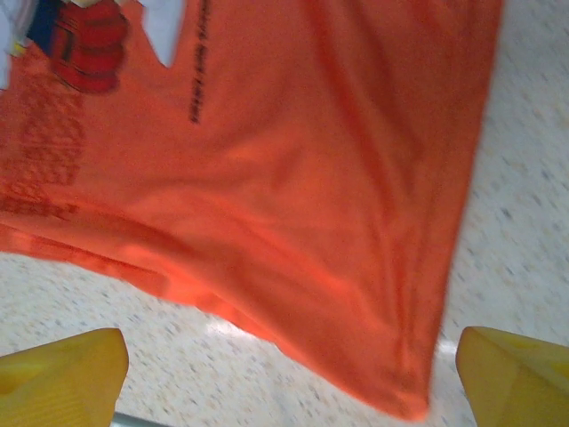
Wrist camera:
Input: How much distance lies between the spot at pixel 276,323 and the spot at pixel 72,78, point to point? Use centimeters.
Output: 22.5 centimeters
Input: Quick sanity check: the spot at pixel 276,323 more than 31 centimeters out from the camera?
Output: no
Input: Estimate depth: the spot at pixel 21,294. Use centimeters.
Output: 29.0 centimeters
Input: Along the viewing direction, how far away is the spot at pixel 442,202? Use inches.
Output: 6.6 inches
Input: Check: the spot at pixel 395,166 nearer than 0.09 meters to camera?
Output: no
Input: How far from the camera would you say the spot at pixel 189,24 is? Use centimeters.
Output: 21.1 centimeters
